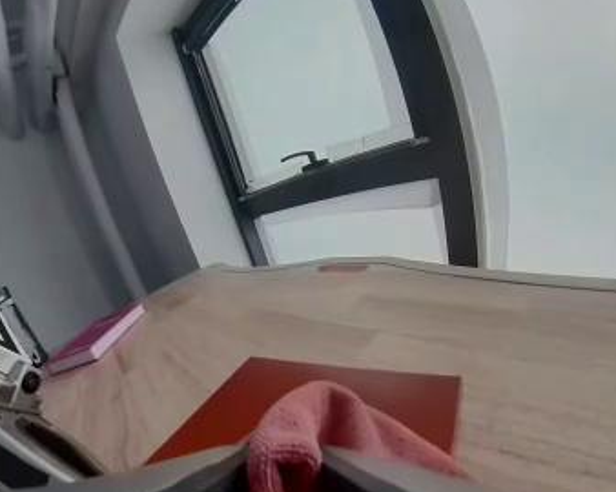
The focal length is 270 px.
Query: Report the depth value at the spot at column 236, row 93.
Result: 113.6 cm
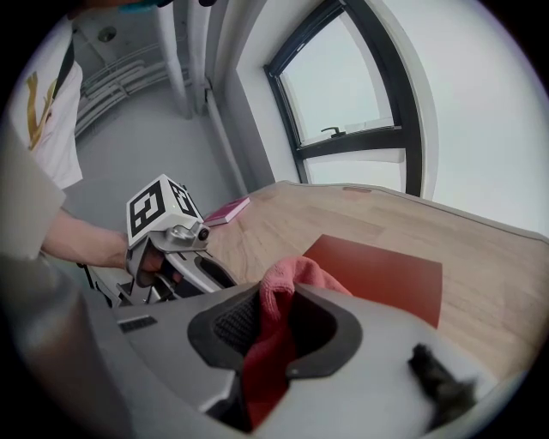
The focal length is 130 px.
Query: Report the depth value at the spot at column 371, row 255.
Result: 13.6 cm
